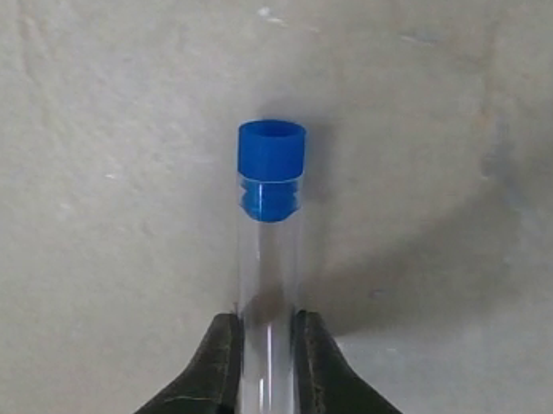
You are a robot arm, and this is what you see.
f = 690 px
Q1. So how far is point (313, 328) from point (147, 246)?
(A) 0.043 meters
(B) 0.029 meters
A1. (A)

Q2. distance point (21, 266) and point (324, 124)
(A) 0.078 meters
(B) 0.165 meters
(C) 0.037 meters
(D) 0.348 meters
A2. (A)

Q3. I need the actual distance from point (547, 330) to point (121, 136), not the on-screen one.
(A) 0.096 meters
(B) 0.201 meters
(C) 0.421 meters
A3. (A)

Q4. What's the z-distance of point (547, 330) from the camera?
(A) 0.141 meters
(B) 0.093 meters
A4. (A)

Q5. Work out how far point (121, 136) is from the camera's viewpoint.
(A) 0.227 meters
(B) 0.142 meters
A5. (B)

